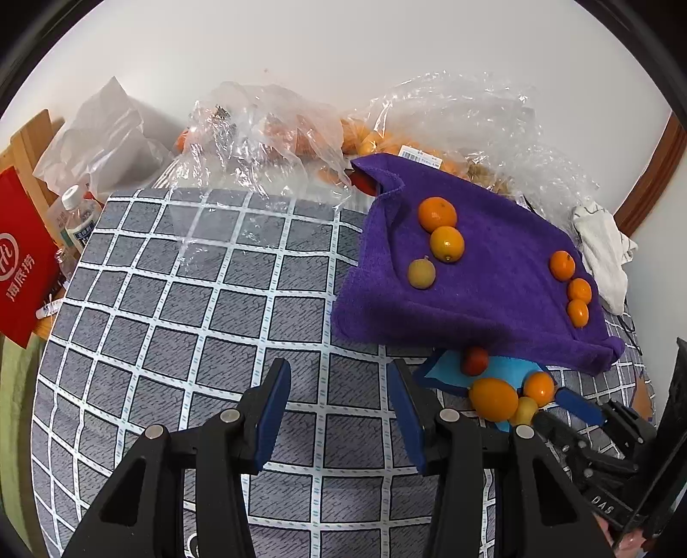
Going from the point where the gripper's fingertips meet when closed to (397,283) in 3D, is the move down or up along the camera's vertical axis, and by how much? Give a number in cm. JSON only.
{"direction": "up", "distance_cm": 4.4}

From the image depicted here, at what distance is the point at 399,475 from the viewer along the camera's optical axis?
135 millimetres

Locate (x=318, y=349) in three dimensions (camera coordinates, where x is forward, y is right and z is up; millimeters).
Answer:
(169, -14, -33)

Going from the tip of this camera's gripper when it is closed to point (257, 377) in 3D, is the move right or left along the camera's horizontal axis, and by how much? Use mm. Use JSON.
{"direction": "left", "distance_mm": 51}

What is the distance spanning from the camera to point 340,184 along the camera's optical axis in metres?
0.276

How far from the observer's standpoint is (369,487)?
12.9 cm

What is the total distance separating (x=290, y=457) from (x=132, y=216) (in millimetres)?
253

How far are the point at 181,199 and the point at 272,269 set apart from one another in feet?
0.406

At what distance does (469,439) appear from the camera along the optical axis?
6.2 centimetres

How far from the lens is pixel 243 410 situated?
0.258 feet

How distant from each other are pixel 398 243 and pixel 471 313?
0.300ft

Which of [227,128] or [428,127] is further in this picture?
[428,127]

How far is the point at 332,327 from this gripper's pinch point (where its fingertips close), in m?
0.048

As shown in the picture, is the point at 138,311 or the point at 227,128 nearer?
the point at 138,311

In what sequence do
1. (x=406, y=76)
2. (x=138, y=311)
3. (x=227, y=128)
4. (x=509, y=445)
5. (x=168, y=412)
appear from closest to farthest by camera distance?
(x=509, y=445) < (x=168, y=412) < (x=138, y=311) < (x=227, y=128) < (x=406, y=76)

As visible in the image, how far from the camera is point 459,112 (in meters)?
0.287

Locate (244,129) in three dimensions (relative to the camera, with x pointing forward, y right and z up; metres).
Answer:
(0.219, -0.097, 0.174)

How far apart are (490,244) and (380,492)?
277 millimetres

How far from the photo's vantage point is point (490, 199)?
28.6cm

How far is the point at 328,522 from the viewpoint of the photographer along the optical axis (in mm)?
114

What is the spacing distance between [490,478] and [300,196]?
0.298m

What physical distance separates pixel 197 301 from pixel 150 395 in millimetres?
77

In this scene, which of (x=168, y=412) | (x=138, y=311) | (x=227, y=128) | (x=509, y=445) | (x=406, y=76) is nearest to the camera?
(x=509, y=445)

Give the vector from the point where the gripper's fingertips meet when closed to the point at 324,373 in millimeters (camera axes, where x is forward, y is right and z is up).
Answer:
(31, -9, -12)

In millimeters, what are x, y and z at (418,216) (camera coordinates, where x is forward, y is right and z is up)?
(249, 80, 83)

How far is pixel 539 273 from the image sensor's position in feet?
0.878
